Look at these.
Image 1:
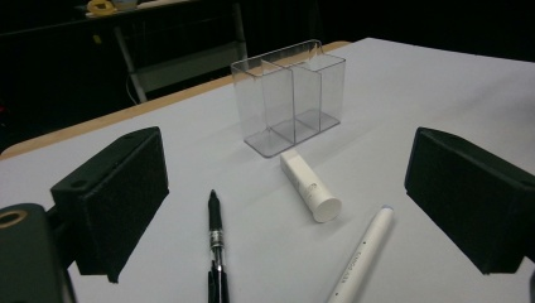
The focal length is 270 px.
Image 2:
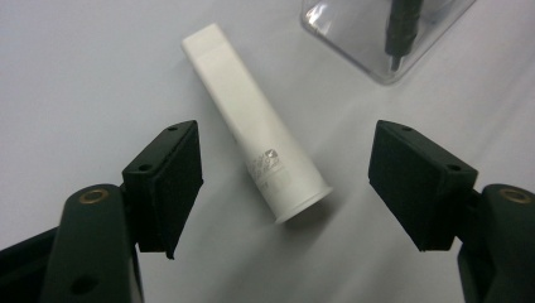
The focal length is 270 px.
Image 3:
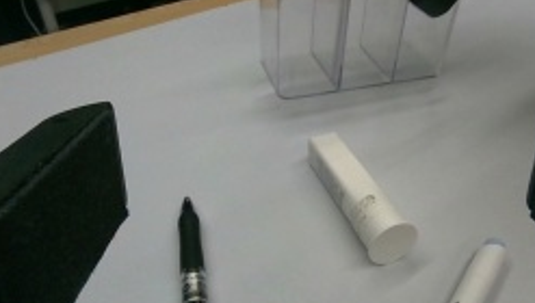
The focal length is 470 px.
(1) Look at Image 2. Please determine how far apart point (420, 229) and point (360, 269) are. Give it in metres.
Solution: 0.049 metres.
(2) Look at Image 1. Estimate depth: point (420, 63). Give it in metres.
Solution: 0.526 metres.
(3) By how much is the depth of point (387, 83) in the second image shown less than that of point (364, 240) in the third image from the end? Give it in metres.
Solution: 0.077 metres.
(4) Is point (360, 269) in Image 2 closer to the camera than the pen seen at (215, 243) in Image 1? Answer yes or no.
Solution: Yes.
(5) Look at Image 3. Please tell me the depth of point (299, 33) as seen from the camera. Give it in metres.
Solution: 0.316 metres.
